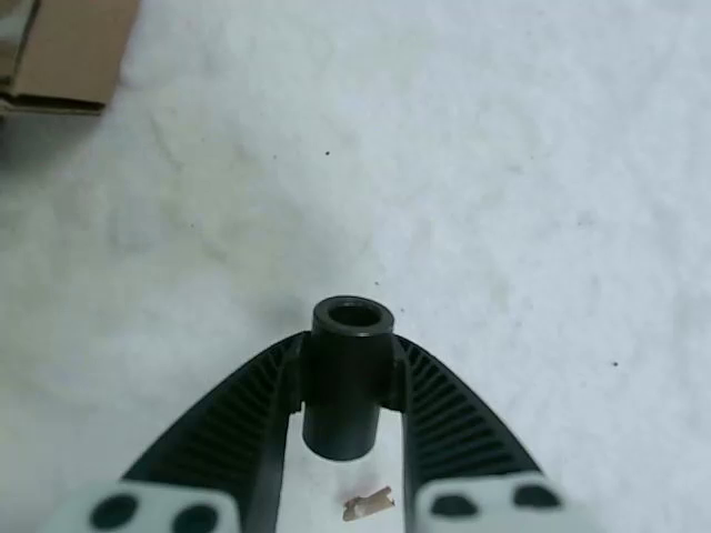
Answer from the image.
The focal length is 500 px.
> Give me the range from the camera to the surface at (212, 19).
~0.121 m
> Quick check: how far is the surface at (254, 154) from the surface at (182, 90)?
~0.023 m
> From the camera's point of view, how much farther is the surface at (113, 214) than the surface at (429, 425)?
~0.043 m
> The surface at (590, 423) or the surface at (254, 154), which one's closer?
the surface at (254, 154)
> Depth reading at the surface at (678, 442)?
~0.151 m
